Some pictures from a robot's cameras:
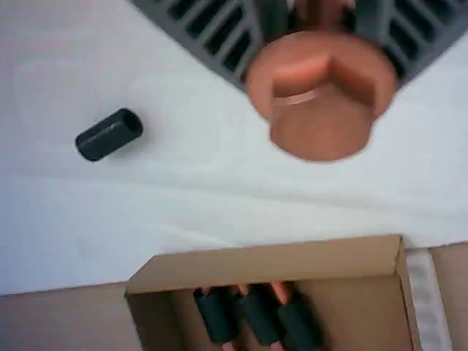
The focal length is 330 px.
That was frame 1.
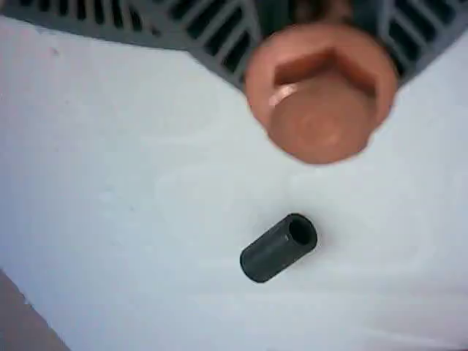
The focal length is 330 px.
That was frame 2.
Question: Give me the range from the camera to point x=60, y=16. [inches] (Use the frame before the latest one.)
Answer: ~12.1 inches

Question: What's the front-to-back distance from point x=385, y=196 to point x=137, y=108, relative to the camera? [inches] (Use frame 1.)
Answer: ~1.7 inches

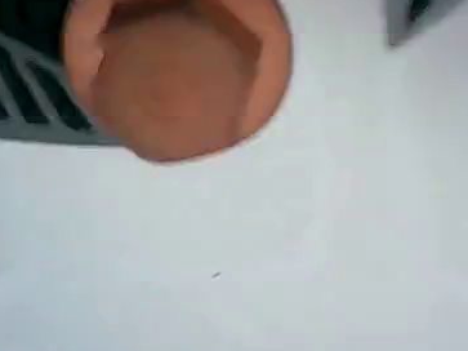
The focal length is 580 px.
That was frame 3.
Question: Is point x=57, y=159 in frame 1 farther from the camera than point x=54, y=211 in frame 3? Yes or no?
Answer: yes

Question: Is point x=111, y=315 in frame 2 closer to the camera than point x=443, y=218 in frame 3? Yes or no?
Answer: yes

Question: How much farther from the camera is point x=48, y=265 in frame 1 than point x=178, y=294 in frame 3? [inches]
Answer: 3.4 inches

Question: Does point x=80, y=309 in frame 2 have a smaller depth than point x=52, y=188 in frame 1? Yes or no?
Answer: yes

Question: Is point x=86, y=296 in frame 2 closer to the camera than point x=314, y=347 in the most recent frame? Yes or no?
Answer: yes

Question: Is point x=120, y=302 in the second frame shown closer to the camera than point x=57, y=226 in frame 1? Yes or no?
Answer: yes

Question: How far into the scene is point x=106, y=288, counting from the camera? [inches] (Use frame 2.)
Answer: ~8.3 inches

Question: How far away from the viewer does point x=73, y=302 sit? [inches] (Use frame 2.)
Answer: ~7.9 inches

